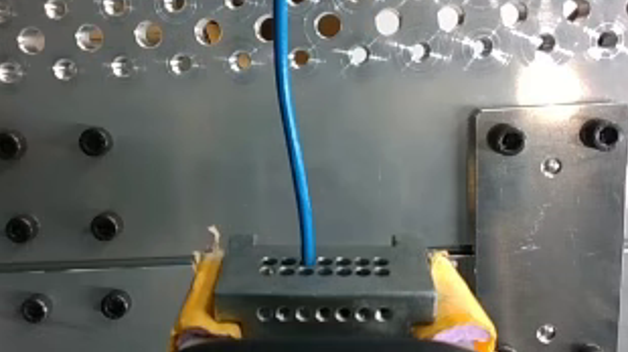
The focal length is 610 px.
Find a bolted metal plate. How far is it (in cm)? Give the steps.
Location: (550, 191)
Edge pixels: (477, 242), (622, 242)
Size in the image = 622 - 477 = 145 px
True size ~ 4.9 cm
Depth = focal length * true size / size in the image = 610 * 4.9 / 145 = 20.6 cm
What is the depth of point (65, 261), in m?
0.224
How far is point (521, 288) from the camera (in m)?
0.216
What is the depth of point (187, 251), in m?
0.221
